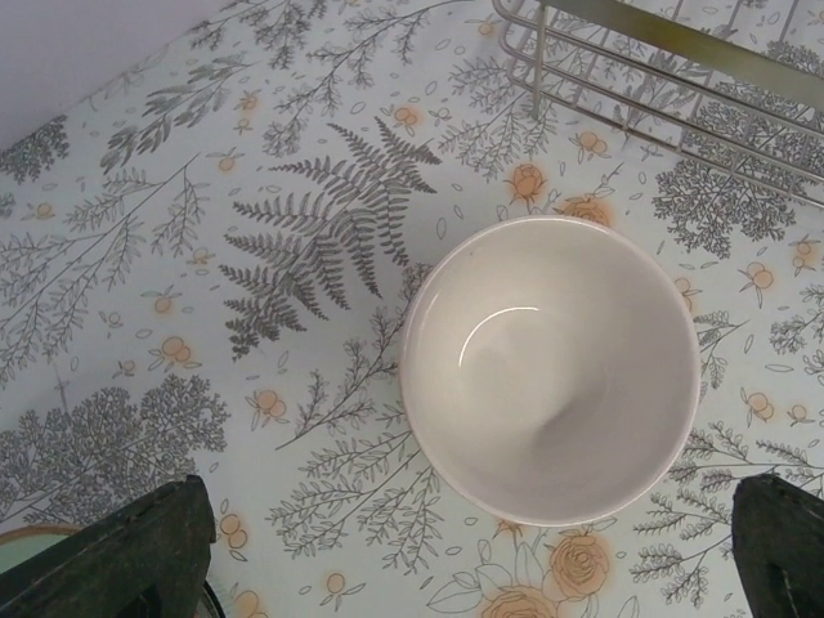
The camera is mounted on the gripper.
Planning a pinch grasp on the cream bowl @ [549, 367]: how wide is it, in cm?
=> To grasp the cream bowl @ [549, 367], the gripper must open about 11.3 cm.
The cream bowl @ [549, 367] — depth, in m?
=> Looking through the camera, the cream bowl @ [549, 367] is about 0.261 m away.
